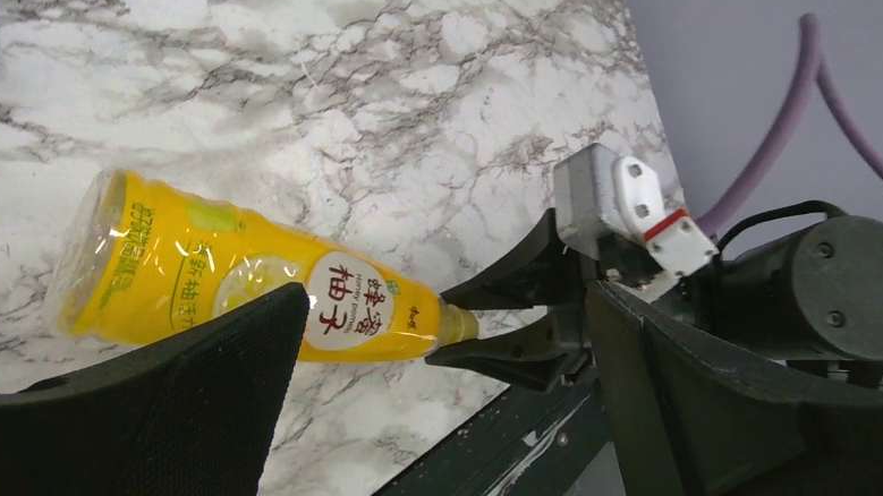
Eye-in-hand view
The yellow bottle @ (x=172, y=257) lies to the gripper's left.
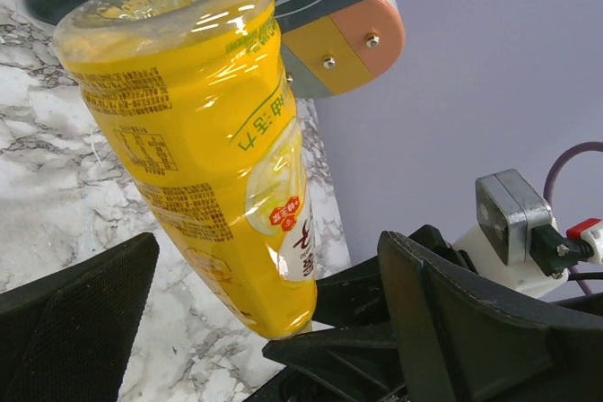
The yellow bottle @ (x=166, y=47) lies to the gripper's left.
